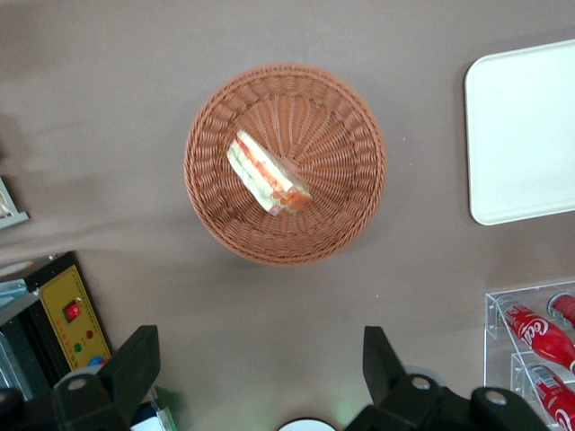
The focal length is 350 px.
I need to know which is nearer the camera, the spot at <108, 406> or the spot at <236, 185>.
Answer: spot at <108, 406>
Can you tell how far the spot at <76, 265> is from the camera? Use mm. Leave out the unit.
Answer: 597
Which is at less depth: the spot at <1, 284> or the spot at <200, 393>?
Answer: spot at <1, 284>
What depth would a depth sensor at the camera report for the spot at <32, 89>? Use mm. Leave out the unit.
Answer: 522
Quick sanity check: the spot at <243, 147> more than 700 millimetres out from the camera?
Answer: no
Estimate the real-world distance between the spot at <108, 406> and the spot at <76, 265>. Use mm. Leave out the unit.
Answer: 600
